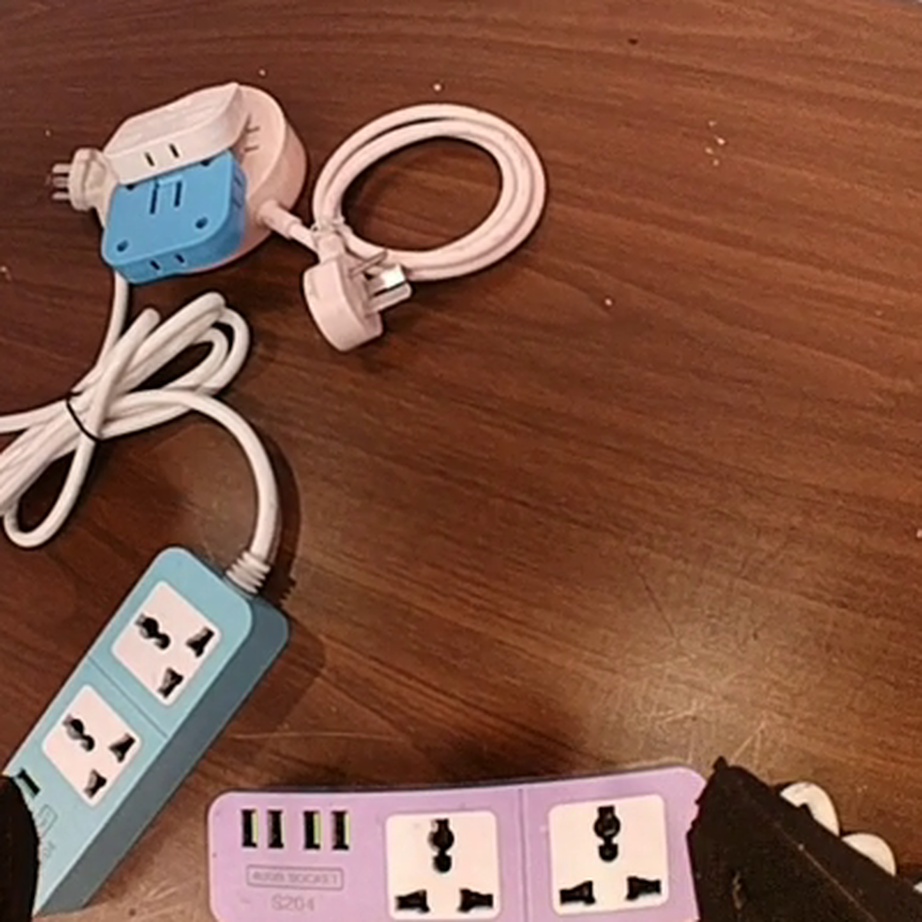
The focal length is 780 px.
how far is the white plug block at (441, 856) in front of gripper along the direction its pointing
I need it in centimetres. 7.5
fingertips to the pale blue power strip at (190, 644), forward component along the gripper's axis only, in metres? 0.147
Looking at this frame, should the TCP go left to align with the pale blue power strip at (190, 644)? Yes.
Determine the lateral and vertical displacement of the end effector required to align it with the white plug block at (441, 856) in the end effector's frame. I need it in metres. 0.025 to the right, 0.117 down
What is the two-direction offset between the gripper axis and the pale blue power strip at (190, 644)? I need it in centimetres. 6.0 to the left, 9.3 down
